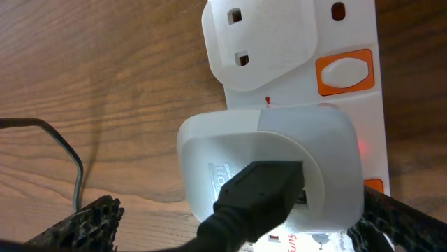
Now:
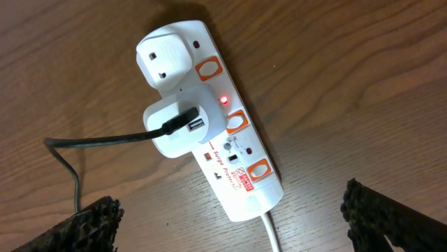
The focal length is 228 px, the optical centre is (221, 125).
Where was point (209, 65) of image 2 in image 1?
[350, 66]
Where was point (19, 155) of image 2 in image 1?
[36, 110]
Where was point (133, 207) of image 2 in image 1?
[137, 229]
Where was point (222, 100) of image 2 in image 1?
hidden
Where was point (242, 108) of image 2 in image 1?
[381, 177]
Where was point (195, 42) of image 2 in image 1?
[337, 5]
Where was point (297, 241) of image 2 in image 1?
out of view
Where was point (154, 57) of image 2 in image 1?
[236, 18]
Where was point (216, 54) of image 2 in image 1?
[372, 47]
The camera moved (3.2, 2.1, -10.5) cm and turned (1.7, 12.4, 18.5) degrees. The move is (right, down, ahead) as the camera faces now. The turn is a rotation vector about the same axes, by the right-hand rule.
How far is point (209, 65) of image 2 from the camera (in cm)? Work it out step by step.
Same point in image 1: (350, 66)
Lens distortion: small
Without the rotation = (350, 66) rotated by (-1.7, -12.4, -18.5) degrees = (270, 51)
Parallax in x = 270 - 209 = 61 px
Pixels from centre = 270 - 221 = 49 px
Depth = (focal length · move right - pixels from centre · move ahead) / parallax = (228 · 3.2 - 49 · (-10.5)) / 61 = (729.6 - (-514.5)) / 61 = 1244.1 / 61 = 20.4 cm
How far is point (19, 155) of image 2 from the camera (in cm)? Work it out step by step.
Same point in image 1: (36, 110)
Lens distortion: small
Without the rotation = (36, 110) rotated by (-1.7, -12.4, -18.5) degrees = (-57, 197)
Parallax in x = -57 - 19 = -76 px
Pixels from centre = -57 - 221 = -278 px
Depth = (focal length · move right - pixels from centre · move ahead) / parallax = (228 · 3.2 - (-278) · (-10.5)) / (-76) = (729.6 - 2919) / (-76) = -2189.4 / (-76) = 28.8 cm
